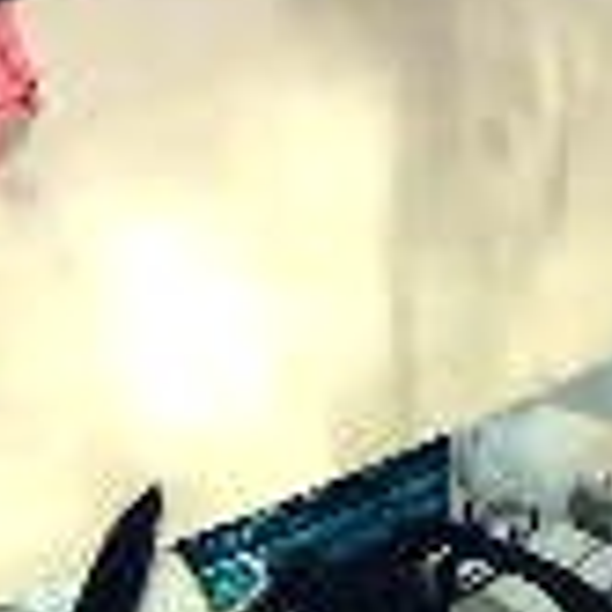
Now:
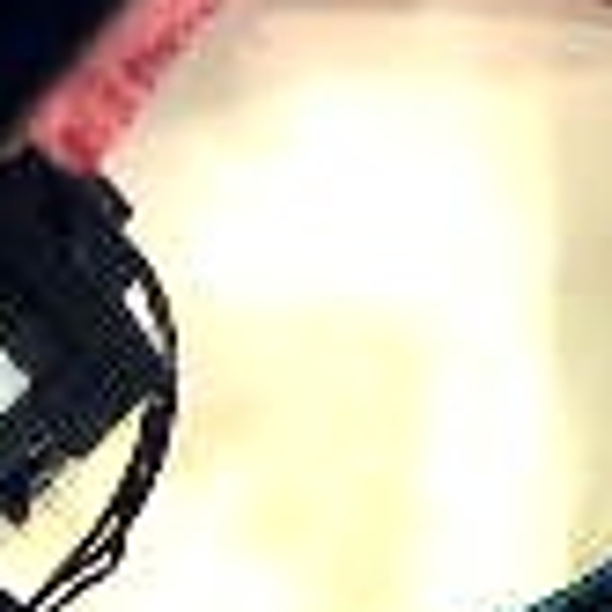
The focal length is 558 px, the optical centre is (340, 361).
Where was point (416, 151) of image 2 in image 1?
[148, 172]
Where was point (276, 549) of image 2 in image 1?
[95, 403]
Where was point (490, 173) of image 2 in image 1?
[195, 179]
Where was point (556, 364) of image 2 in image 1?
[270, 292]
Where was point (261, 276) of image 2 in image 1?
[70, 239]
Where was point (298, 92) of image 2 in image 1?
[82, 149]
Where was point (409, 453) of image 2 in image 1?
[172, 344]
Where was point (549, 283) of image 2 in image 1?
[250, 240]
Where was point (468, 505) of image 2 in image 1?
[225, 386]
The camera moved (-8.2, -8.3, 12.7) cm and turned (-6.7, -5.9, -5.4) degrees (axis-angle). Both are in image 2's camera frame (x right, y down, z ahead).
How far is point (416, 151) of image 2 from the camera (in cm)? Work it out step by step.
Same point in image 1: (148, 172)
Lens distortion: too large to triangulate
Depth by eye: about 14.4 cm
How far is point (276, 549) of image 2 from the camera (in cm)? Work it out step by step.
Same point in image 1: (95, 403)
Lens distortion: too large to triangulate
Depth by eye: about 17.3 cm
